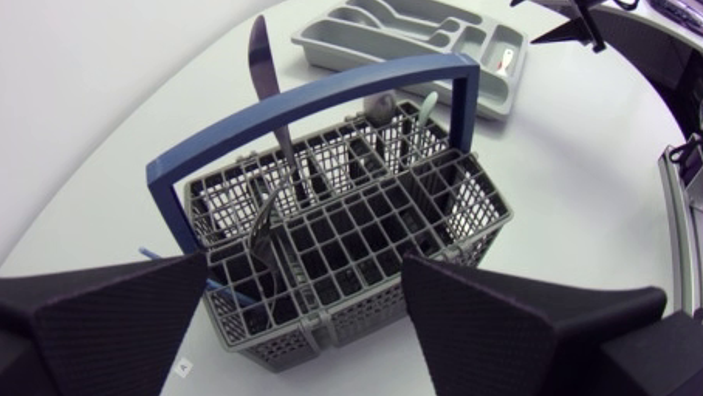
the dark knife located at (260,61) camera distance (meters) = 0.214
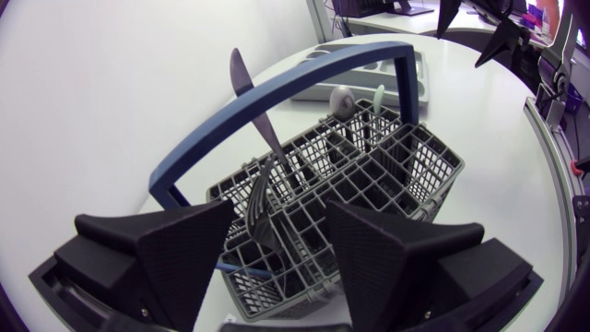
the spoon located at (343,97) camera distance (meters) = 0.214
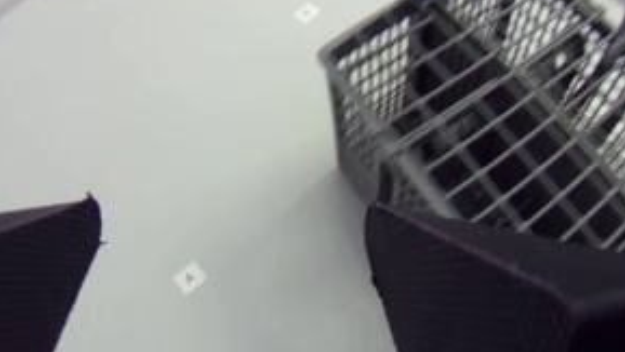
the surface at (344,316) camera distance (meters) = 0.290
